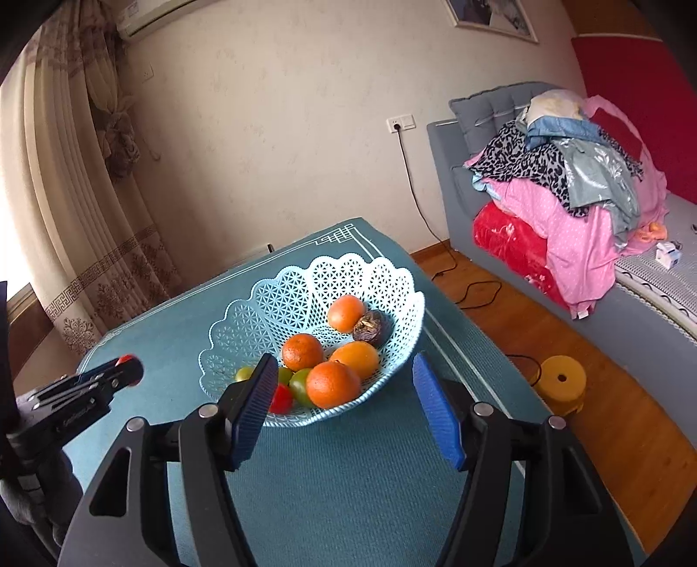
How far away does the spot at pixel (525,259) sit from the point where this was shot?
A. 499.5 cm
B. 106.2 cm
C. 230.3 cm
B
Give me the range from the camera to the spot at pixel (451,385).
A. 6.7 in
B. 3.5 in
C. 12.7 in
B
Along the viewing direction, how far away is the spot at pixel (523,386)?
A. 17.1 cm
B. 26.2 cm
A
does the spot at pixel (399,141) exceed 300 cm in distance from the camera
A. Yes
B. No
B
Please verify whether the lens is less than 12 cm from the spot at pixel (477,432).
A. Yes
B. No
A
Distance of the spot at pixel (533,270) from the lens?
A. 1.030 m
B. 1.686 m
A
